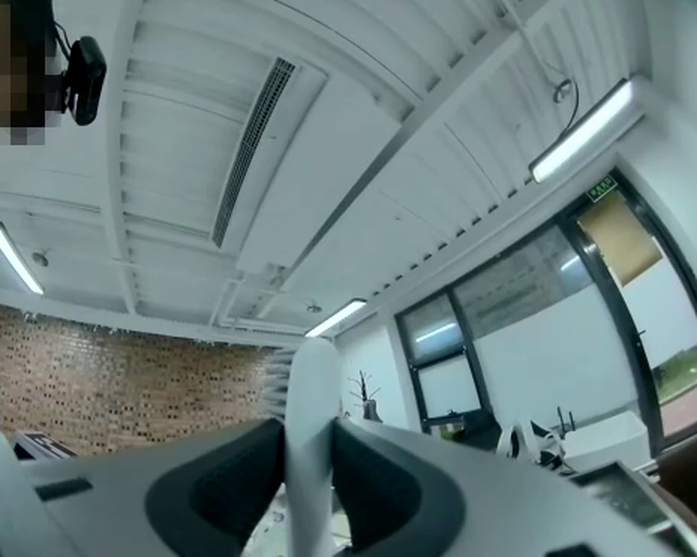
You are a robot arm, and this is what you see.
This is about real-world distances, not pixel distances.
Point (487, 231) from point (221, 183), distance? approx 2.86m
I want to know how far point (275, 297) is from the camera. Maybe 2.86m.
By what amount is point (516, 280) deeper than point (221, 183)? I'd say 0.96m.
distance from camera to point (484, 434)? I'd estimate 1.43m.
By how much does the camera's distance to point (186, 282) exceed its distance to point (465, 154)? Point (186, 282) sits 0.55m further back.
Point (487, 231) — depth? Its depth is about 2.59m.
